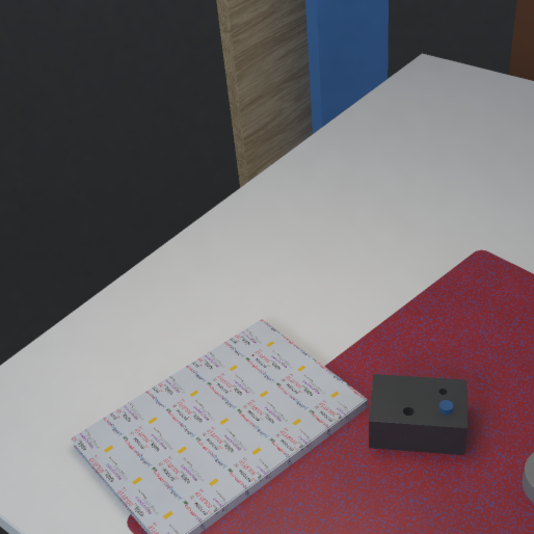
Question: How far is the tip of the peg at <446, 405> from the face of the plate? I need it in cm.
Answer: 0.7cm

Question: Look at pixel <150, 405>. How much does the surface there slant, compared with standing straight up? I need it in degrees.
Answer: 90 degrees

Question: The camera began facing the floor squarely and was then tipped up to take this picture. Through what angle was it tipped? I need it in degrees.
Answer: 51 degrees

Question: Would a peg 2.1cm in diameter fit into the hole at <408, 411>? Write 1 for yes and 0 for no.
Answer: 0

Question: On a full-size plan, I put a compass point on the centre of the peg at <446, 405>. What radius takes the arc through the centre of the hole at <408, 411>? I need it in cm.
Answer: 3.5cm

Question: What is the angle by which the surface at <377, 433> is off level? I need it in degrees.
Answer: 90 degrees

